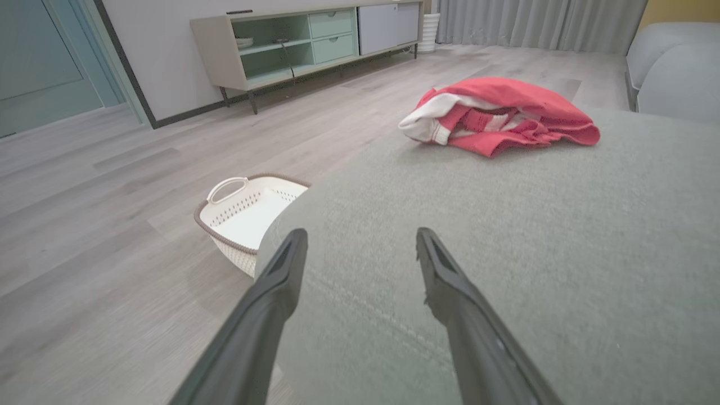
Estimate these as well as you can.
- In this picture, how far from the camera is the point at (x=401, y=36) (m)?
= 2.462
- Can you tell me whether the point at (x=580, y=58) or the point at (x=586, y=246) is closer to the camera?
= point at (x=586, y=246)
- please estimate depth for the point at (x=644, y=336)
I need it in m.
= 0.140
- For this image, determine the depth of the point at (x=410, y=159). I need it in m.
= 0.306
